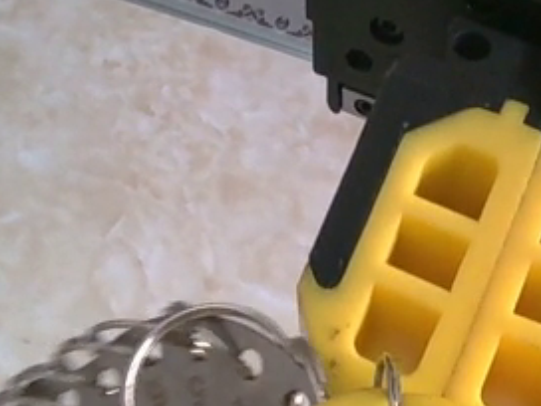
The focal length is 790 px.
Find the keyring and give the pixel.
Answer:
[168,385]

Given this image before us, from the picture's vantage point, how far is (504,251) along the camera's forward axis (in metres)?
0.11

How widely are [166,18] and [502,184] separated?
0.57 metres

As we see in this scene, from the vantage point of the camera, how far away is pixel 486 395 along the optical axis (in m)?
0.11

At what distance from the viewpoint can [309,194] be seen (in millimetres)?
573

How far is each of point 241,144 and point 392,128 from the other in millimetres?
471

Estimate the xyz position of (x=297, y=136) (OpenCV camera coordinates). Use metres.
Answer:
(0.022, -0.052, 0.609)

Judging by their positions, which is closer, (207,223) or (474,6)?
(474,6)

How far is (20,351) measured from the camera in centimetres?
43.8

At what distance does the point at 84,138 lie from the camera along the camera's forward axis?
544 mm

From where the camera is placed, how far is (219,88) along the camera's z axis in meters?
0.62

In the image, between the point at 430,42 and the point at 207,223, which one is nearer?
the point at 430,42

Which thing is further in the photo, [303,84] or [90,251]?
[303,84]

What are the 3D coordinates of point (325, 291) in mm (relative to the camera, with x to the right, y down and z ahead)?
(8, 12, 112)

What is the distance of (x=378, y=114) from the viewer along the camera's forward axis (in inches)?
4.59

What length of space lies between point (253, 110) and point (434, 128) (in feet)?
1.65

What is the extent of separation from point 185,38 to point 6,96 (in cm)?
15.4

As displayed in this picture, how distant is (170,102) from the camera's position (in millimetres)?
590
